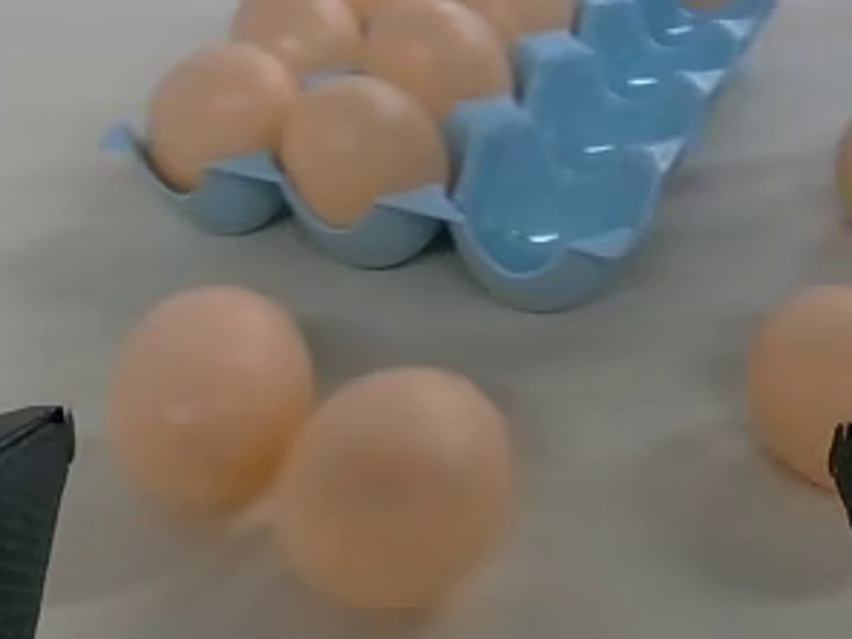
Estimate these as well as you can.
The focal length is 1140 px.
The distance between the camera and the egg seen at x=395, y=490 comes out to 18 cm.
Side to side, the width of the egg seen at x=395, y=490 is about 4 cm.
